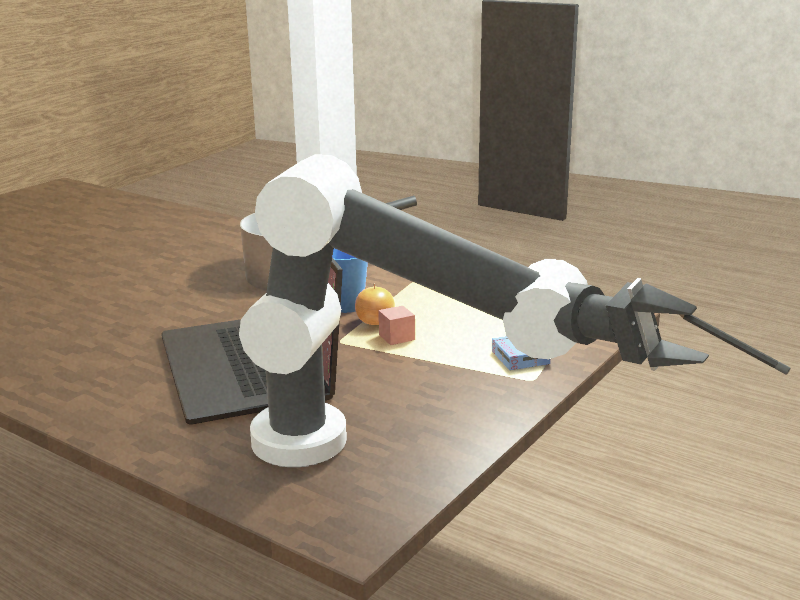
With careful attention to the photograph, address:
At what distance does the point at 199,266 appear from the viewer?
198.5 cm

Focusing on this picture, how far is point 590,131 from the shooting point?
4906 millimetres

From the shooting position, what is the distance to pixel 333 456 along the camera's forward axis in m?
1.281

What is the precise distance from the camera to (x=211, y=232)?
2.194 m

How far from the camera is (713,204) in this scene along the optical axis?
447.7 centimetres

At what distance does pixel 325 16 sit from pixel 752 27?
2572 millimetres

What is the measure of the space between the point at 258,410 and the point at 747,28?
380.0 centimetres

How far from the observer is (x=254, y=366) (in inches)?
59.81

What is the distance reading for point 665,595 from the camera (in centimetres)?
194.8

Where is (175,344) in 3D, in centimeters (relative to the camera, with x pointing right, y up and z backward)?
(-38.5, -7.6, -160.0)

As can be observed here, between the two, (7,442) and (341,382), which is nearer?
(341,382)

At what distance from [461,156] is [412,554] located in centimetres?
433.1

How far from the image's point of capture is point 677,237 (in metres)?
4.040

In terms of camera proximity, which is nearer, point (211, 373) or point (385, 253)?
point (385, 253)

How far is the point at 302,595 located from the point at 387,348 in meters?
0.675

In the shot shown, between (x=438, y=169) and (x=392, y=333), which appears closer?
(x=392, y=333)

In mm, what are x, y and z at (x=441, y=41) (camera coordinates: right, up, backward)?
(227, 1416, -5106)
